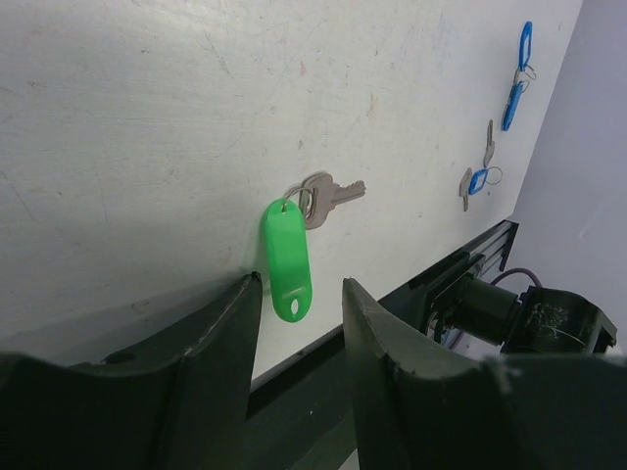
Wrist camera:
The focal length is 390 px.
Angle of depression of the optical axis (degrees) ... 33°
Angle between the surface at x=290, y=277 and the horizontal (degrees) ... 19°
